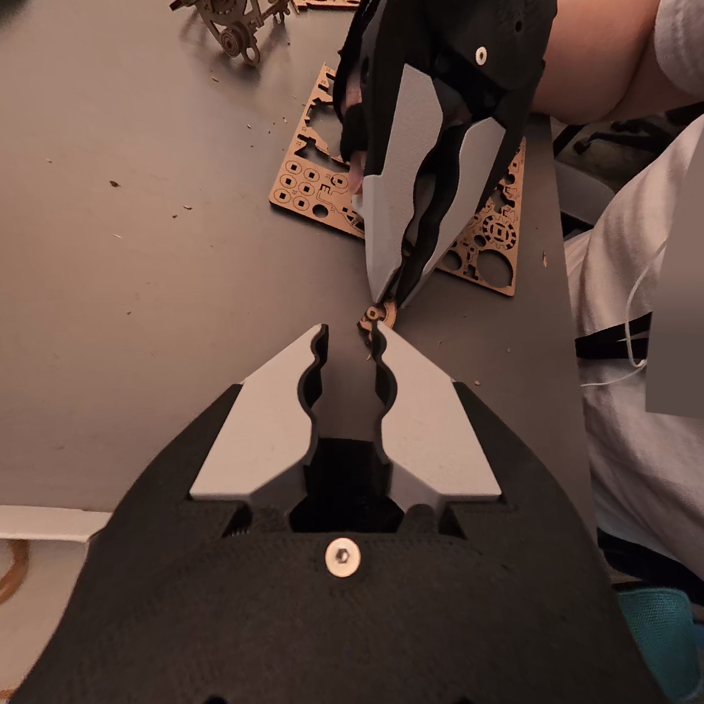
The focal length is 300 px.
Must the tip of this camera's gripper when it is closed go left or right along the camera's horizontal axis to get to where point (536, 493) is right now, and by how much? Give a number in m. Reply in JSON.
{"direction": "right", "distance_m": 0.040}

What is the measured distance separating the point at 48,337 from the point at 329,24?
311 mm

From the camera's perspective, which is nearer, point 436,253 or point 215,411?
point 215,411

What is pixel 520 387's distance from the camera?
20.0 centimetres

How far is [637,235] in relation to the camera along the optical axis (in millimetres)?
212

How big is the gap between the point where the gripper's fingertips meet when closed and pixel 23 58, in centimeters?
24.5

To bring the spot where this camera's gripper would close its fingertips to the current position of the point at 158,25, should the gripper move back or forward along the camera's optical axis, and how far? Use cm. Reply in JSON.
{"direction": "forward", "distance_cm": 4.8}

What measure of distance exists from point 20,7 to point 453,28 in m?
0.260

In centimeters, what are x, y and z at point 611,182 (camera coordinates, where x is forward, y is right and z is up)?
(149.9, 131.4, 86.2)

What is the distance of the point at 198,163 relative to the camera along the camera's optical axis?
182mm

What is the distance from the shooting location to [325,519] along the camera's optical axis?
141 mm

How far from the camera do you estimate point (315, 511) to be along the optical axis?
0.141 metres

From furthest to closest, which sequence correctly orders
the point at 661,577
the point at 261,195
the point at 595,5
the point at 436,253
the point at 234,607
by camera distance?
the point at 661,577, the point at 595,5, the point at 261,195, the point at 436,253, the point at 234,607

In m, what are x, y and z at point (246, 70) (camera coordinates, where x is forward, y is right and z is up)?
(0.210, -0.075, 0.200)

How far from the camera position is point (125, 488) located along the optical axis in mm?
131

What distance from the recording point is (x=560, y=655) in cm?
4.0

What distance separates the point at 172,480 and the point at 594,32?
0.399 meters

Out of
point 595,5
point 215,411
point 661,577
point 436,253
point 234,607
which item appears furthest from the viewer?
point 661,577

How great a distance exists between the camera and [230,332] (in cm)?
16.1

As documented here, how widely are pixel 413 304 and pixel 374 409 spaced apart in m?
0.075

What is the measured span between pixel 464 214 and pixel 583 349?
0.497ft

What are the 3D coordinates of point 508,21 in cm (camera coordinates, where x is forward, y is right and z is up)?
(12.6, 6.7, 14.1)

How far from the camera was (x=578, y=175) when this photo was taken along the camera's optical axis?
0.455 meters

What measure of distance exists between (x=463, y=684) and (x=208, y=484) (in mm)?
56

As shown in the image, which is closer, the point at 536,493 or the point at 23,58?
the point at 536,493

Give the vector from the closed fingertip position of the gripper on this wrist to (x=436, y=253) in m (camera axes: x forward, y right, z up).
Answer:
(0.007, 0.046, 0.039)

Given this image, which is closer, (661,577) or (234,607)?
(234,607)
